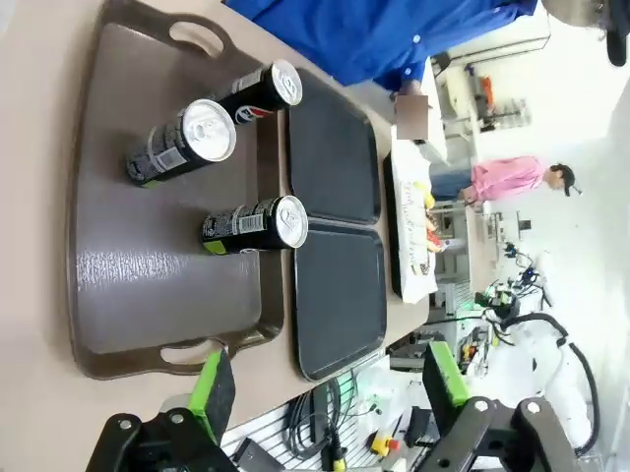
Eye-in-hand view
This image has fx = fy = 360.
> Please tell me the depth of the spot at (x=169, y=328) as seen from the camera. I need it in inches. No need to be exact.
About 14 in
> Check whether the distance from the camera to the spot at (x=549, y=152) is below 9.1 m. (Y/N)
Y
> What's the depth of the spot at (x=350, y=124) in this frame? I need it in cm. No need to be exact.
About 74 cm
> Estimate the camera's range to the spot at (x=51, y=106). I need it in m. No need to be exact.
About 0.25 m
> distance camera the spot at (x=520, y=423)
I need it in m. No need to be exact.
About 0.09 m
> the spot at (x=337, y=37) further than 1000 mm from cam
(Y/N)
N
